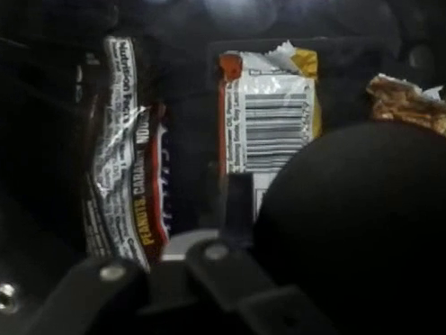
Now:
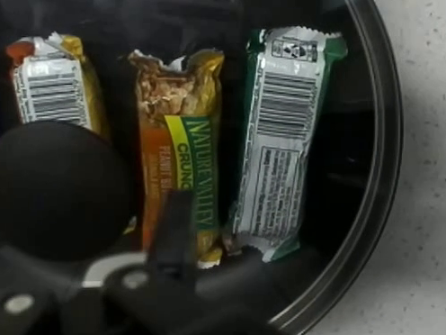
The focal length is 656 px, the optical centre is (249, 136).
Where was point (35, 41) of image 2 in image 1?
[243, 56]
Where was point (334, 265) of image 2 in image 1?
out of view
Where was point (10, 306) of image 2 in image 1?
on the gripper
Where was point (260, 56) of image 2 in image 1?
out of view
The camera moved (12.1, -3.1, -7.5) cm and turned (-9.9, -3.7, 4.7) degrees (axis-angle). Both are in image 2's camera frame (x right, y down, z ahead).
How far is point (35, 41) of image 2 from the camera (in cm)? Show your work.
In image 1: (243, 56)
Lens distortion: small
With the camera's turn undone = (243, 56) rotated by (9.9, 3.7, -4.7) degrees = (274, -64)
Shift in x = 274 - 35 = 239 px
Pixels from centre = 274 - 249 = 25 px
Depth = (focal length * move right - pixels from centre * move ahead) / shift = (656 * 12.1 - 25 * (-7.5)) / 239 = (7937.6 - (-187.5)) / 239 = 8125.1 / 239 = 34.0 cm
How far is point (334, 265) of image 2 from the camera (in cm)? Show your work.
In image 1: out of view, so can't triangulate
Depth by eye ~ 32.7 cm
